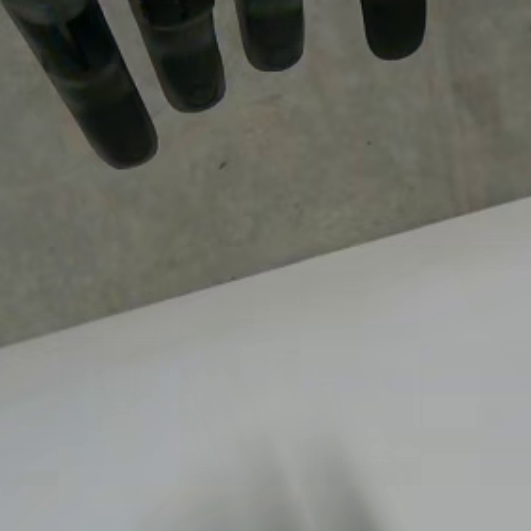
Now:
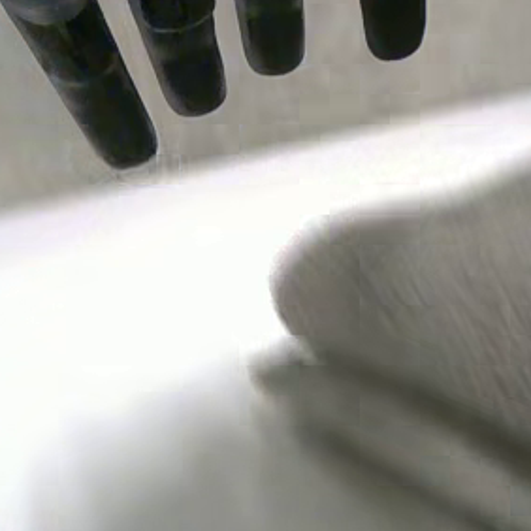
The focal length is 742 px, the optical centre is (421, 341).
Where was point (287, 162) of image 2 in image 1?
out of view
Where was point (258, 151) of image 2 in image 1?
out of view
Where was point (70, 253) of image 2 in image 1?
[431, 275]
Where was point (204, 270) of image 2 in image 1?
out of view
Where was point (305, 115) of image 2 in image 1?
out of view
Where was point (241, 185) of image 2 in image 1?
out of view
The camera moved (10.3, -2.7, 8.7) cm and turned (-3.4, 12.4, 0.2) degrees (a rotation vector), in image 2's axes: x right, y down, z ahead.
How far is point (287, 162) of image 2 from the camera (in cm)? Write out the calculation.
Match in image 1: out of view, so can't triangulate
Depth by eye ≈ 60.2 cm
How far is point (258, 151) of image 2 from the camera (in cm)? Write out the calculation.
Match in image 1: out of view, so can't triangulate
Depth by eye ≈ 64.6 cm
